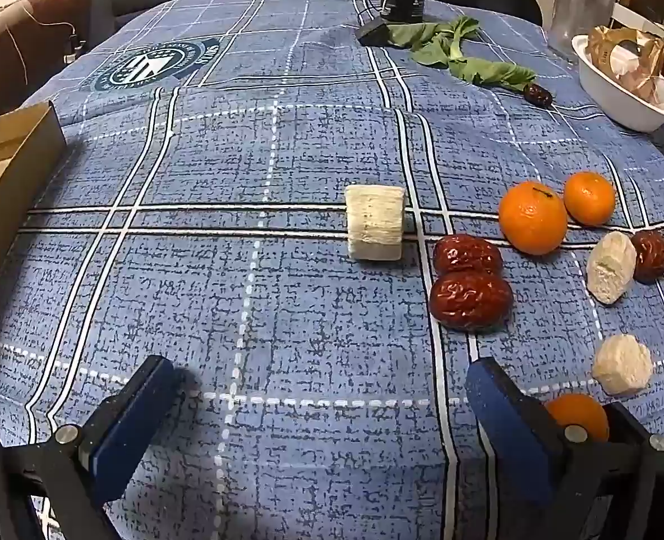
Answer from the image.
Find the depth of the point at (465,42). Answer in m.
approximately 0.31 meters

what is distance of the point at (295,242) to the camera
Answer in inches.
approximately 6 inches

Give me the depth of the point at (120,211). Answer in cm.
approximately 15 centimeters

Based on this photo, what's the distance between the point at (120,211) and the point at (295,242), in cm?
approximately 10 centimeters

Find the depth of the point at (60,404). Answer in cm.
approximately 10 centimeters

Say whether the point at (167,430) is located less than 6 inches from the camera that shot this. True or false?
true

